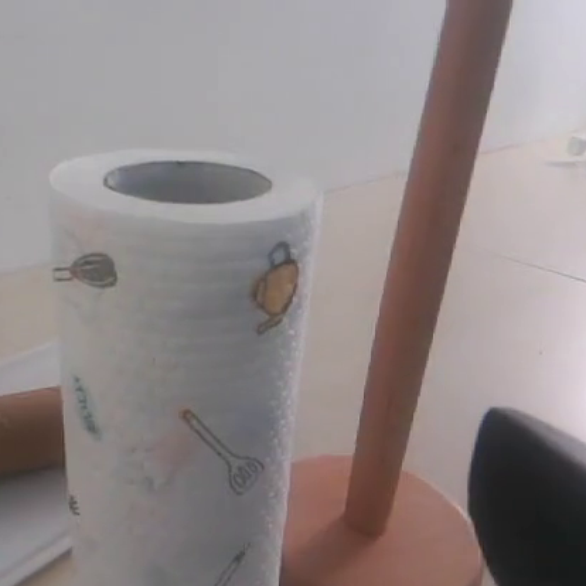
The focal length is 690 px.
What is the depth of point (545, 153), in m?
1.440
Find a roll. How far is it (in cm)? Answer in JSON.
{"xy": [184, 248], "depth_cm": 17.7}
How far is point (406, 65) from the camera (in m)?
1.121
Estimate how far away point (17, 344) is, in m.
0.608
